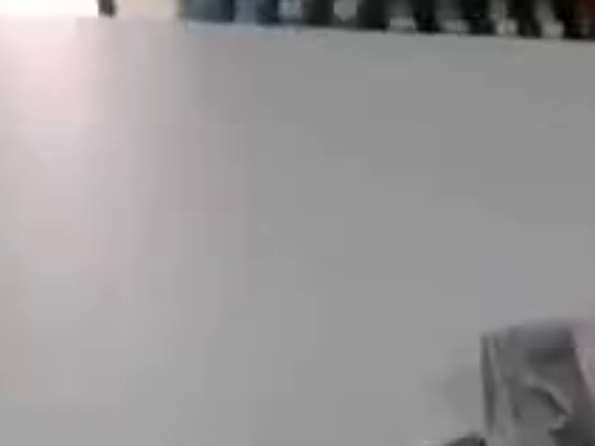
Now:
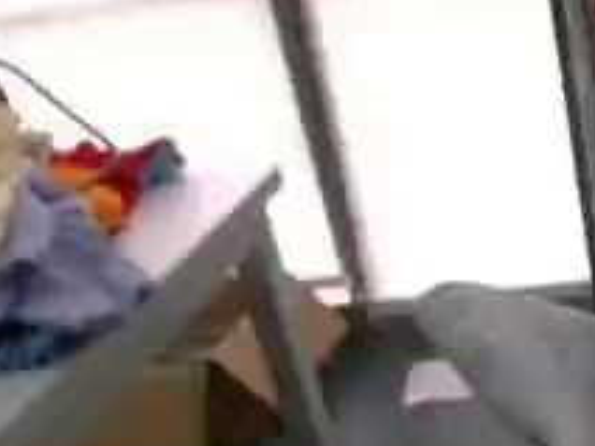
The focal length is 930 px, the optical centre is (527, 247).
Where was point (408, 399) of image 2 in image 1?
out of view
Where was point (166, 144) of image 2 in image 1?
out of view
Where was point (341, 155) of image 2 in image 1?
out of view
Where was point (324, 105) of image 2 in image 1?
out of view
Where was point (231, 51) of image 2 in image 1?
out of view
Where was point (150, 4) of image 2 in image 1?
out of view
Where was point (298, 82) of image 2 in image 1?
out of view
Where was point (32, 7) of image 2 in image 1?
out of view
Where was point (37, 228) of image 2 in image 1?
out of view
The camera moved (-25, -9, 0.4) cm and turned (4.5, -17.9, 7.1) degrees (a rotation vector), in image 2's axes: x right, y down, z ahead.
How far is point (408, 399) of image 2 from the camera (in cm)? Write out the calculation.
Match in image 1: out of view, so can't triangulate
Depth ≈ 197.2 cm
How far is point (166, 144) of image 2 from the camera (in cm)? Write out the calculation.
Match in image 1: out of view, so can't triangulate
Depth ≈ 107.8 cm
